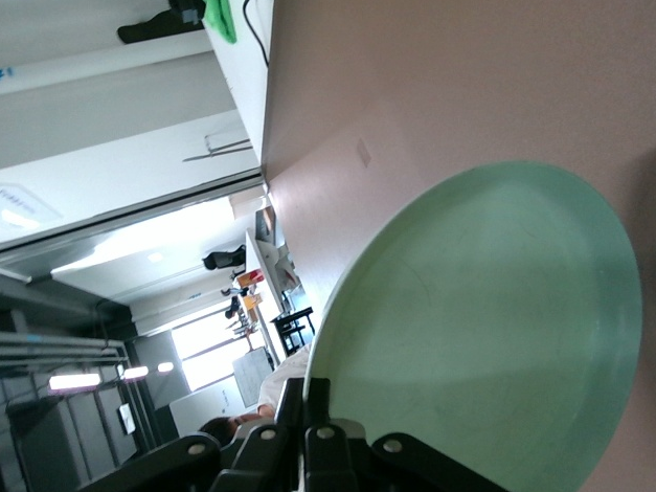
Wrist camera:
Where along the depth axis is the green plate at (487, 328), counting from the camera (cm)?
18.2 cm.

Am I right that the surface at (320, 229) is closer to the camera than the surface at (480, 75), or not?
No.

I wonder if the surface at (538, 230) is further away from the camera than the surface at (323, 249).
No.

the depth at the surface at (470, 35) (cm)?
25.3 cm.

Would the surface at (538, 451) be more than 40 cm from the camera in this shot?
No.

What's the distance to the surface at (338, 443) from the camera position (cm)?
11.1 cm.

